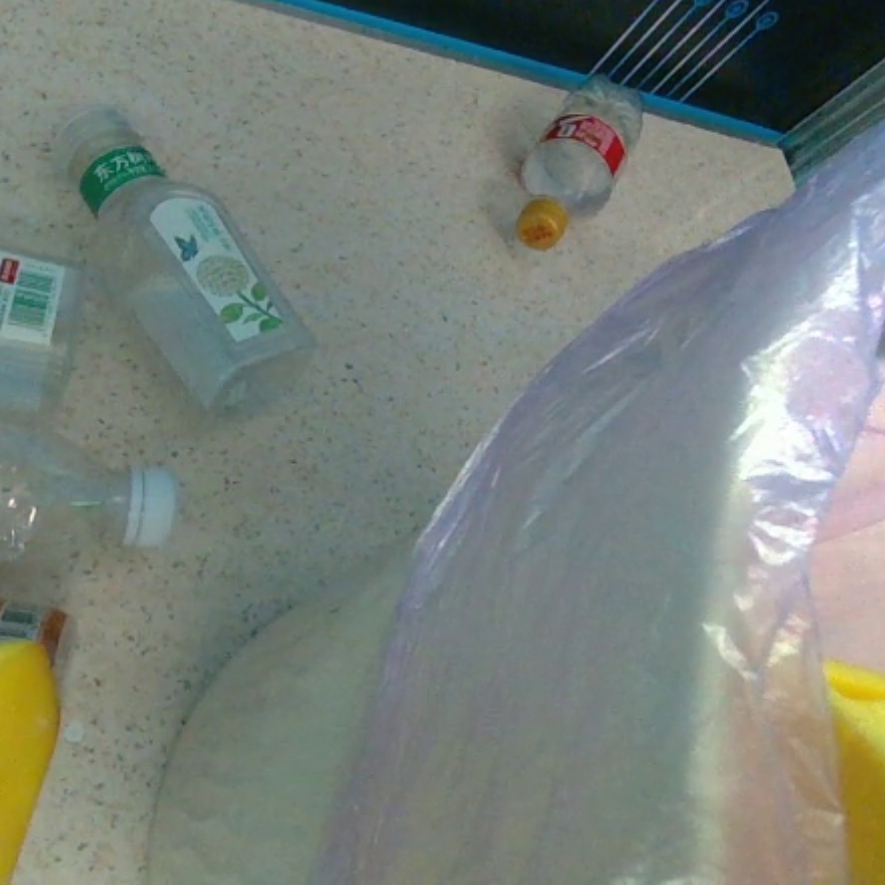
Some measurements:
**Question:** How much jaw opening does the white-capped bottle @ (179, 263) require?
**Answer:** roughly 2.6 in

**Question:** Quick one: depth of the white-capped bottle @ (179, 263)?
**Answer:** roughly 13.3 in

